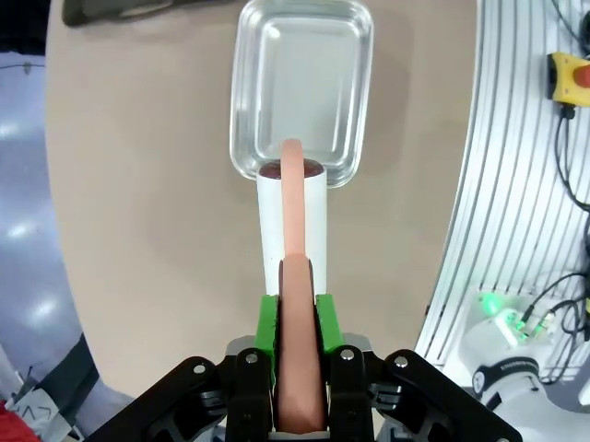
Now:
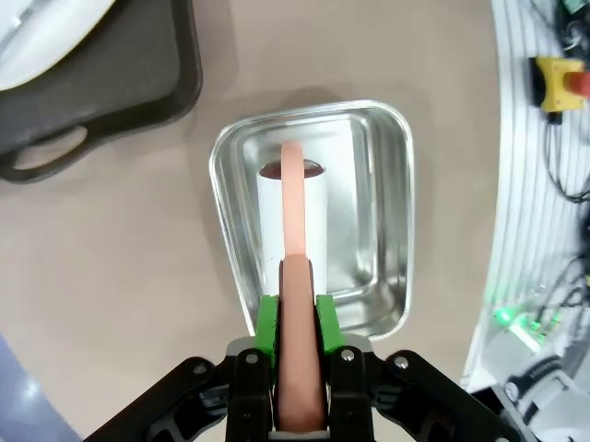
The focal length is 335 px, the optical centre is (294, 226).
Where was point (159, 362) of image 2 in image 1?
[160, 194]
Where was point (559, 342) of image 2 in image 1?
[541, 351]
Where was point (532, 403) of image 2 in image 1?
[496, 394]
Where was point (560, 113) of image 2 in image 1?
[571, 107]
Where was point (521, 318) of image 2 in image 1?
[507, 313]
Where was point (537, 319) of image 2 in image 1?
[523, 319]
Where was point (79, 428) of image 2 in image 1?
[70, 264]
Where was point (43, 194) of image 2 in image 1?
[129, 42]
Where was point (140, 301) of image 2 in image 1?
[166, 133]
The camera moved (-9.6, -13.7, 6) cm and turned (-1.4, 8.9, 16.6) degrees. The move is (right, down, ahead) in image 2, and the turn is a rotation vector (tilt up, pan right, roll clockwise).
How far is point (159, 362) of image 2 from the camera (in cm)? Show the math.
In image 1: (160, 194)
Lens distortion: too large to triangulate
Estimated depth ≈ 32.2 cm
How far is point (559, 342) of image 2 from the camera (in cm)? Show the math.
In image 1: (541, 351)
Lens distortion: too large to triangulate
Estimated depth ≈ 48.0 cm
